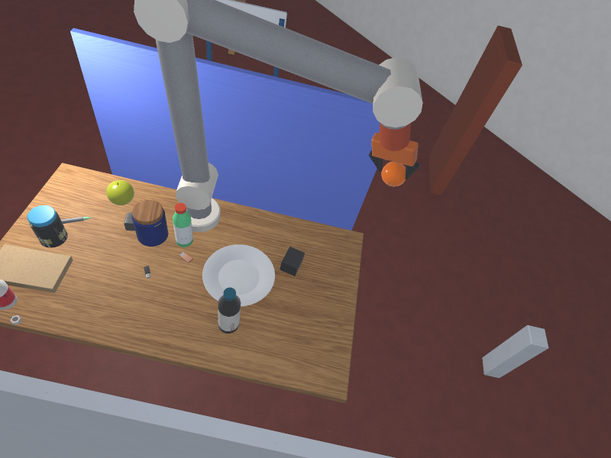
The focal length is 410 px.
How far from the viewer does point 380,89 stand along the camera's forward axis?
0.832 m

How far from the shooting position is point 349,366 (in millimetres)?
1104

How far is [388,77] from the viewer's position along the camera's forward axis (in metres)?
0.837

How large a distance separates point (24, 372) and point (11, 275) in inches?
33.17

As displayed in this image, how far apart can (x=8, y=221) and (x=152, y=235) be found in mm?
1393

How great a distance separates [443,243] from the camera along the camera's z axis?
2459 millimetres

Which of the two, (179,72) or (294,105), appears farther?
(294,105)

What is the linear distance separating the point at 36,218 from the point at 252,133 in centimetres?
71.0

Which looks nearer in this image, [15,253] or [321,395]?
[321,395]

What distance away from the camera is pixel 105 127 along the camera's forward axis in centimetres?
155.8

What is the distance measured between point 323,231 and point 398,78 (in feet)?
2.083

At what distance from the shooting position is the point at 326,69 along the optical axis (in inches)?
32.45

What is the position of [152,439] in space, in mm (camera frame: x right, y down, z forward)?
(-203, 279, 550)

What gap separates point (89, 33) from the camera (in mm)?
1279

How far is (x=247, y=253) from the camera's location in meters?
1.253

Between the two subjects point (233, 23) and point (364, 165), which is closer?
point (233, 23)

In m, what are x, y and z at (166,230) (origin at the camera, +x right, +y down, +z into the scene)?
(-0.410, 0.003, 1.228)

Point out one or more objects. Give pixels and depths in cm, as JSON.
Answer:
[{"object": "jar", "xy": [47, 226], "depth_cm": 110.5}, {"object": "box", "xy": [292, 261], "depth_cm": 122.1}, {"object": "bottle", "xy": [182, 226], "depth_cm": 116.4}]
